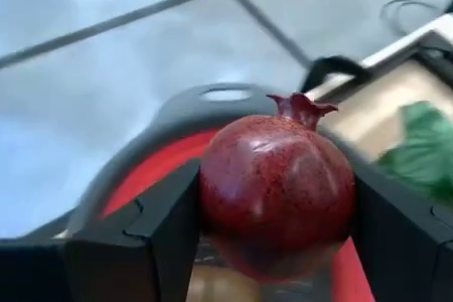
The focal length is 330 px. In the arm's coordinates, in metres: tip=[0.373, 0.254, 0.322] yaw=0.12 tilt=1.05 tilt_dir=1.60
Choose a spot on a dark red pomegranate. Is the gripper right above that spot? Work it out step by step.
Dark red pomegranate: at (278, 190)
Where the gripper would land: (273, 180)
Gap right in the image ≈ -0.004 m
Gap up in the image ≈ -0.015 m
Image right, in the arm's axes = (cos(yaw), sin(yaw)) = (cos(0.12), sin(0.12)) = (0.993, 0.120)
Image up, in the arm's axes = (-sin(yaw), cos(yaw)) = (-0.120, 0.993)
Move = gap right * image right + gap up * image up = -0.004 * (0.993, 0.120) + (-0.015) * (-0.120, 0.993) = (-0.002, -0.015) m
New position = tip + move = (0.373, 0.254) + (-0.002, -0.015) = (0.371, 0.239) m
Distance to move = sqrt((-0.002)^2 + (-0.015)^2) = 0.015 m
Lined up (within 0.02 m)? 0.015 < 0.02, so yes
